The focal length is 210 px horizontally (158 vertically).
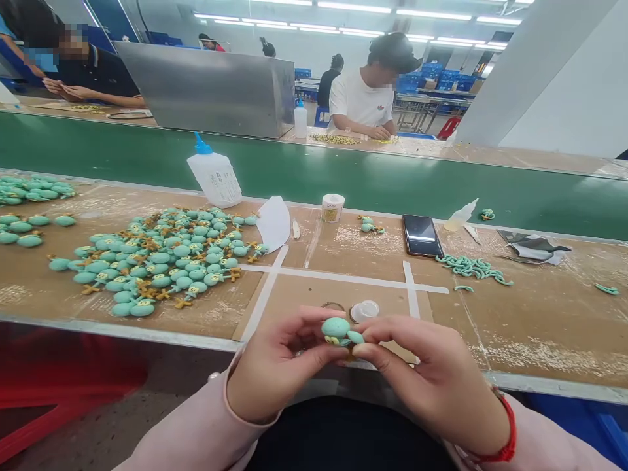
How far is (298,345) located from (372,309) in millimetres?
128

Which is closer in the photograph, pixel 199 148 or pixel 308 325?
pixel 308 325

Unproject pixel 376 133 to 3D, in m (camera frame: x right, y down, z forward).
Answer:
(0.353, -0.751, 1.123)

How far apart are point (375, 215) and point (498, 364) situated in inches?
15.91

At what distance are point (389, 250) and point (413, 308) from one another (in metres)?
0.157

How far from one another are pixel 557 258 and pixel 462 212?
257mm

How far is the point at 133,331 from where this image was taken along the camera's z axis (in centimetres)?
30.9

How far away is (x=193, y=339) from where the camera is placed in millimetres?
300

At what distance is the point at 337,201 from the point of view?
0.455 metres

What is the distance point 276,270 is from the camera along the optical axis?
0.386m

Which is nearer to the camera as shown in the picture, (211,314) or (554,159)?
(211,314)

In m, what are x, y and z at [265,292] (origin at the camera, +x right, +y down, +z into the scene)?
(-0.080, 0.125, 0.354)

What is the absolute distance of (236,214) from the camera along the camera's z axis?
1.649ft

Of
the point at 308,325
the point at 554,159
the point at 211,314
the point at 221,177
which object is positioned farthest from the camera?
the point at 554,159

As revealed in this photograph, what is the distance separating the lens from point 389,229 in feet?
1.622

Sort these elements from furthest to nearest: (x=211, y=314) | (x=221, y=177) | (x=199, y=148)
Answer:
(x=221, y=177) → (x=199, y=148) → (x=211, y=314)

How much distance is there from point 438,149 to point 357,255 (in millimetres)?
1088

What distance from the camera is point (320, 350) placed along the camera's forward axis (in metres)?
0.180

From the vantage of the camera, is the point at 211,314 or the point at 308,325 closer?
the point at 308,325

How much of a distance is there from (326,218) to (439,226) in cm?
29.4

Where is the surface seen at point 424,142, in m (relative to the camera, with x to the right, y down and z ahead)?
(0.639, -0.709, 1.140)

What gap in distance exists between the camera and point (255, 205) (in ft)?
1.795

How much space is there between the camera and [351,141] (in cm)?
103.6
